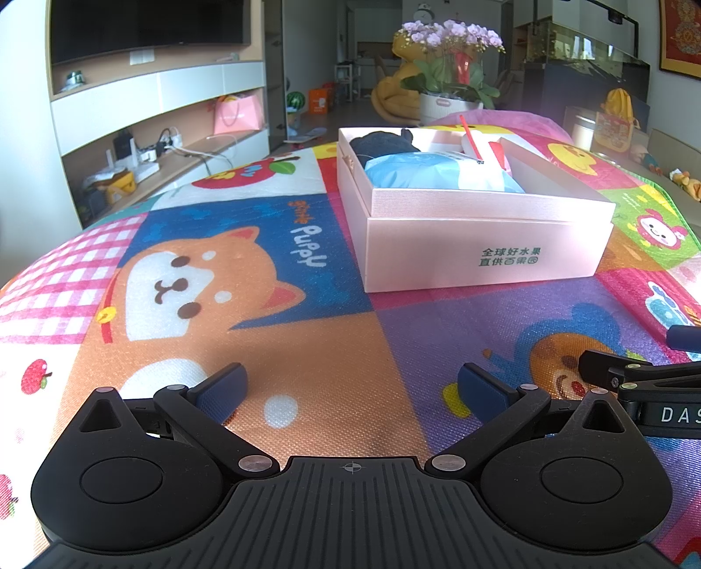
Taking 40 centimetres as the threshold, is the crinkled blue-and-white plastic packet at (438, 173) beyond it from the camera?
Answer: No.
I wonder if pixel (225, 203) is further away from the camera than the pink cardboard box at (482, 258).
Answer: Yes.
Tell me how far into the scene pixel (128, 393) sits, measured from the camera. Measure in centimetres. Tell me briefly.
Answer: The distance between the lens and pixel (128, 393) is 14.0 centimetres.
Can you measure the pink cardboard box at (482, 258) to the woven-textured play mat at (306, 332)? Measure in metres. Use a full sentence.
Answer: The estimated distance from the woven-textured play mat at (306, 332) to the pink cardboard box at (482, 258) is 0.118 metres.
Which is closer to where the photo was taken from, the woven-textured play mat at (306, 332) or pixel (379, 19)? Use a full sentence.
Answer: Checking the woven-textured play mat at (306, 332) against pixel (379, 19), the one with less depth is the woven-textured play mat at (306, 332).
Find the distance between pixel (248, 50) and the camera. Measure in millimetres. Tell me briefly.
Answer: The distance between the lens and pixel (248, 50) is 1769 millimetres.
